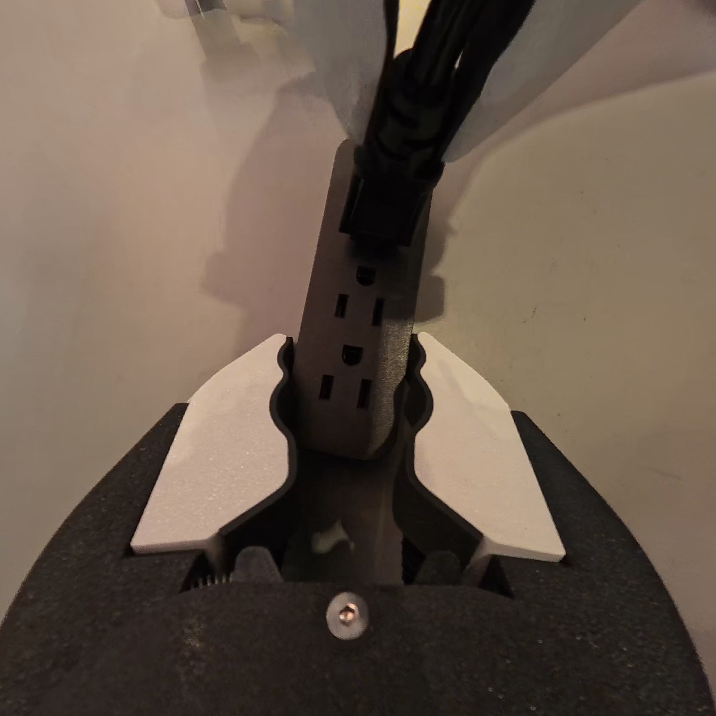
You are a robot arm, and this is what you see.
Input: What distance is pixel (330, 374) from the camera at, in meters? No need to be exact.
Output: From the viewpoint of this photo, pixel (330, 374) is 0.12 m away.
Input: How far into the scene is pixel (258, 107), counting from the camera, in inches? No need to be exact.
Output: In this image, the depth of pixel (258, 107) is roughly 7 in.
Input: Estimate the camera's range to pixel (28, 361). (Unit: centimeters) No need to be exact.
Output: From where the picture was taken, pixel (28, 361) is about 14 cm away.
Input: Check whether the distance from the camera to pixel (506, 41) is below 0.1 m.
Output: Yes
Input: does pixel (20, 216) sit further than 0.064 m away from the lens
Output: Yes
